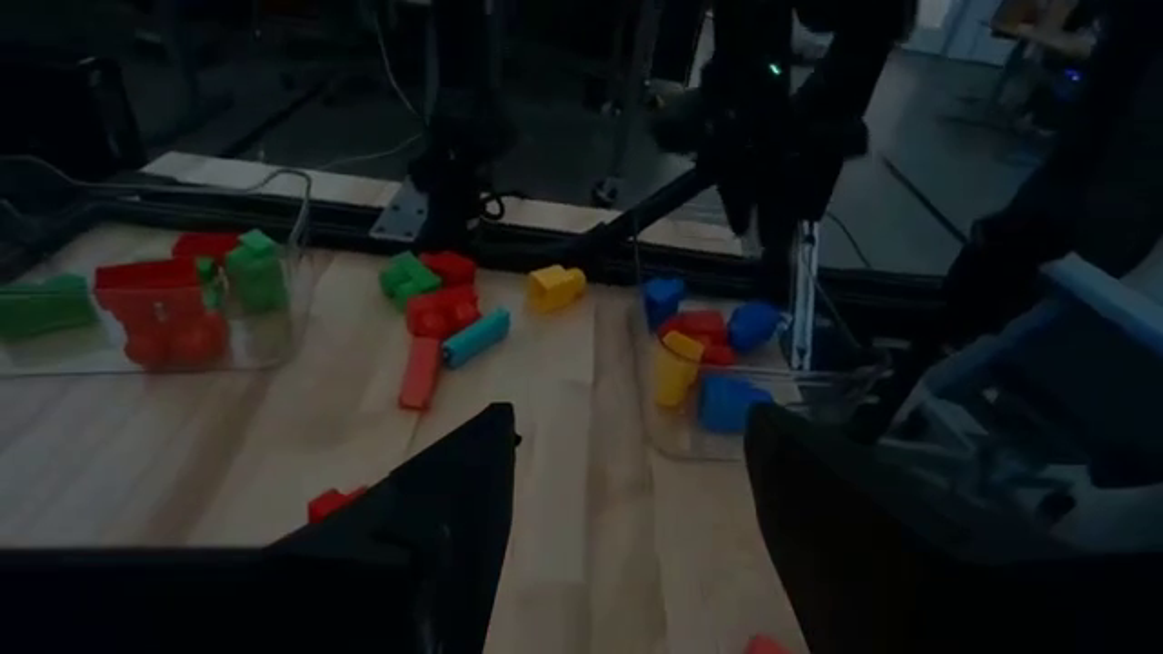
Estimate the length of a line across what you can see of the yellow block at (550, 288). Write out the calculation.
True size ≈ 5.6 cm
Opposite edges: (529, 288), (584, 288)
Size in pixels = 584 − 529 = 55 px
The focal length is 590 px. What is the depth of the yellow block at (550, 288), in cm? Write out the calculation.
Distance = focal length × true size / size in pixels = 590 × 5.6 / 55 = 60.1 cm
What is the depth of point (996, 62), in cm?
453.0
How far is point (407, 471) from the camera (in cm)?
7.6
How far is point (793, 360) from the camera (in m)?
0.577
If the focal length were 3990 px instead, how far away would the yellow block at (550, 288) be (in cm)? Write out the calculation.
Distance = focal length × true size / size in pixels = 3990 × 5.6 / 55 = 406.3 cm
